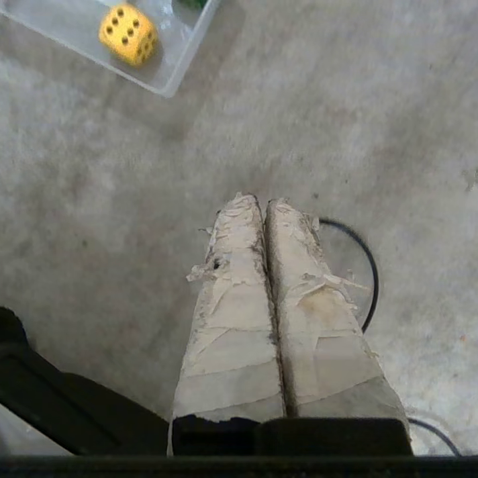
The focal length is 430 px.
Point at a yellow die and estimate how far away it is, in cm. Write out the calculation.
Pixel: (129, 33)
Opposite edges: (110, 52), (148, 17)
Apparent size = sqrt((148 - 110)**2 + (52 - 17)**2) = 52 px
Real size ~ 5.7 cm
Distance = focal length * real size / apparent size = 430 * 5.7 / 52 = 47.1 cm
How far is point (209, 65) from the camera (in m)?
0.535
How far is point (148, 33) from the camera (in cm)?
49.2
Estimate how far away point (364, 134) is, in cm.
53.4
